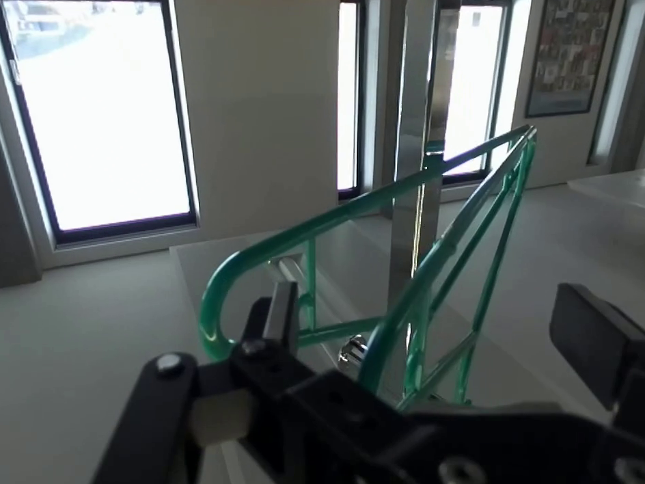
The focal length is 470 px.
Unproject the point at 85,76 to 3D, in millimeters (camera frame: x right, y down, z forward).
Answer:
(-1599, -1119, 3180)

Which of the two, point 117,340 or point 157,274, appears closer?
point 117,340

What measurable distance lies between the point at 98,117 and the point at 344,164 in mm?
1970

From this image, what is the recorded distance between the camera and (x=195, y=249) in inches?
102.01

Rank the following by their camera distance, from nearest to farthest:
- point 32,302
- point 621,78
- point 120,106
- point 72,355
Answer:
point 72,355 → point 32,302 → point 120,106 → point 621,78

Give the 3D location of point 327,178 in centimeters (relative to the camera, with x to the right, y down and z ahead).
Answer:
(4.4, -52.5, 383.4)

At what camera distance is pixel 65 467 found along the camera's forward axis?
5.776 ft

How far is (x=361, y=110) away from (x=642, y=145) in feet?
10.77

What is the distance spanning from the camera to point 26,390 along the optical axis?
2.16 meters

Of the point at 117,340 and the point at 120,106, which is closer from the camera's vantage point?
the point at 117,340

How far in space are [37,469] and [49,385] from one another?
0.52m

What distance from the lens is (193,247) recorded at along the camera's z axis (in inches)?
103.48

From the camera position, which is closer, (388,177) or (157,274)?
(157,274)

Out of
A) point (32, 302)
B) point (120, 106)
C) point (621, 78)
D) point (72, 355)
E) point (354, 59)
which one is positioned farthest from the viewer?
point (621, 78)

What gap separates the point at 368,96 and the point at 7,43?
2.49 metres

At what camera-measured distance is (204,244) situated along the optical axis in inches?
104.87

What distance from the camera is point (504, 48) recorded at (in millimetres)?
4243

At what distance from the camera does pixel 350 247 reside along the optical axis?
2.60 meters

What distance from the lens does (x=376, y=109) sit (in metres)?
3.75

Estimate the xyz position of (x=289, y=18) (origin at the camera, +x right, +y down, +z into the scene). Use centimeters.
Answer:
(-22.9, -155.3, 325.2)

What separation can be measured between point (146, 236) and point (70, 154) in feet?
2.52

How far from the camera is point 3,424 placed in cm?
197.2

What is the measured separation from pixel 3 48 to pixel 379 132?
2604 mm
